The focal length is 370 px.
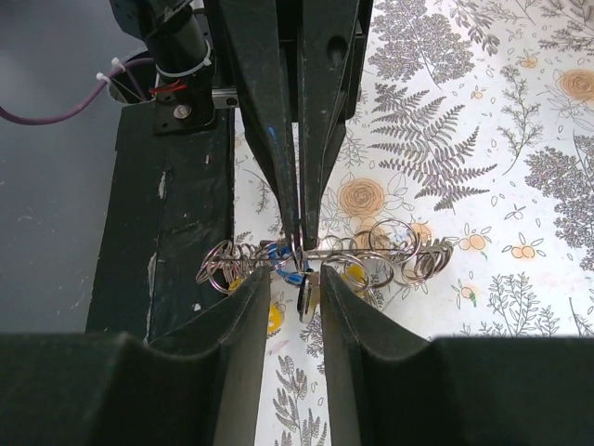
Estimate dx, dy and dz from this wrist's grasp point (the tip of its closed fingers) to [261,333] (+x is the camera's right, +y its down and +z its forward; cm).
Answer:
(-1.0, 1.3, -3.7)

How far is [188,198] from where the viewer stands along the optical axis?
346 millimetres

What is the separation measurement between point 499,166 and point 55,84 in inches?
20.42

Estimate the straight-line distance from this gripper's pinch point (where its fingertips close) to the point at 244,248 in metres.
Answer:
0.165

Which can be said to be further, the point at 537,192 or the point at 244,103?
the point at 537,192

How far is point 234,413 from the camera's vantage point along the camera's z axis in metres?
0.070

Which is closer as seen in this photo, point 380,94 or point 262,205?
point 262,205

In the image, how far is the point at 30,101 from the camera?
44.9cm

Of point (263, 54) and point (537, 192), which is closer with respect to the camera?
point (263, 54)

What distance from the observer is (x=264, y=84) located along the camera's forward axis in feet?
0.455

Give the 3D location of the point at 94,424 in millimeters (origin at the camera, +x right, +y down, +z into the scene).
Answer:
(-17, 16, 30)

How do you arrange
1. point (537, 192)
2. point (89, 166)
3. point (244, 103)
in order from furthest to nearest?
point (89, 166) > point (537, 192) > point (244, 103)

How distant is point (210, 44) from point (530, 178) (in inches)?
14.29

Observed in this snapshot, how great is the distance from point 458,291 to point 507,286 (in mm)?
35

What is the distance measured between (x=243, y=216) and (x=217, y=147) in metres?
0.091

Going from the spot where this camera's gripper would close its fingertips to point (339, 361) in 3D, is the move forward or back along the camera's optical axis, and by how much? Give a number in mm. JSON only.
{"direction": "back", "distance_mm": 70}

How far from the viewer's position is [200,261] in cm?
31.4

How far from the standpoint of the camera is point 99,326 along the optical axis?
298mm

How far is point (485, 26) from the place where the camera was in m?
0.389

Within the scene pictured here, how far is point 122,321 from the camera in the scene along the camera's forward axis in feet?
0.976

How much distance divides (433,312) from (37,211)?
0.385 m

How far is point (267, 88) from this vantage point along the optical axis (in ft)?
0.457

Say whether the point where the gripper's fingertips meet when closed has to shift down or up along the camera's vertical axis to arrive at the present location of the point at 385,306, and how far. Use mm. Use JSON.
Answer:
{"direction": "down", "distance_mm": 40}

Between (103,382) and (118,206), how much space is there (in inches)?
14.13

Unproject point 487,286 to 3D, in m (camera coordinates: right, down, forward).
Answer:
(0.141, 0.044, 0.268)

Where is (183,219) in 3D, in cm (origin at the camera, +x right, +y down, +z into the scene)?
(-10.5, -0.7, 33.5)

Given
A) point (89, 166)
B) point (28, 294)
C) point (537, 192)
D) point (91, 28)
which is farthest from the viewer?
point (91, 28)
